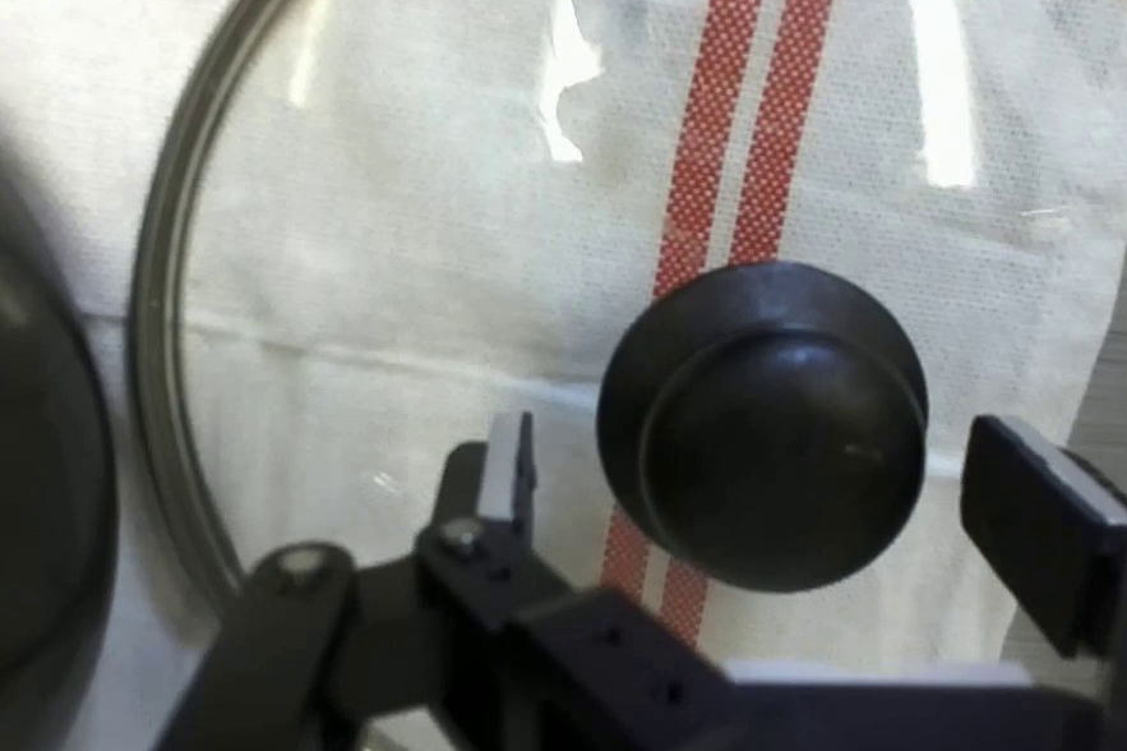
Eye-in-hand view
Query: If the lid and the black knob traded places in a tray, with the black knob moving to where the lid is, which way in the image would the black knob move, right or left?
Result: left
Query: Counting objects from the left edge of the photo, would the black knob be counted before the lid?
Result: no
